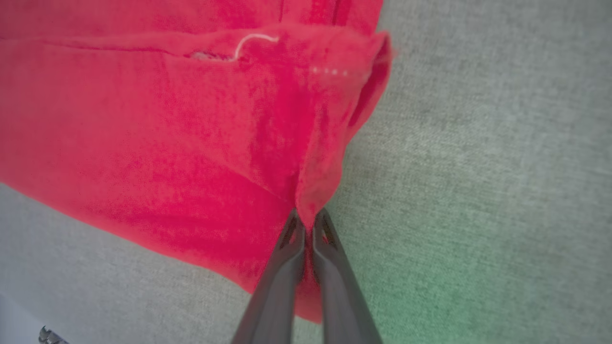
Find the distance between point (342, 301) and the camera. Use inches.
around 2.4 in
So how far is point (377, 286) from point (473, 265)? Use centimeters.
around 3.7 cm
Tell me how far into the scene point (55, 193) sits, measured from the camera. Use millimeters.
around 134 mm
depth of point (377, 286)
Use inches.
around 3.8 in
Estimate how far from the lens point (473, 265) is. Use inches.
around 3.5 in
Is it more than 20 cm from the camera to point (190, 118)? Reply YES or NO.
NO
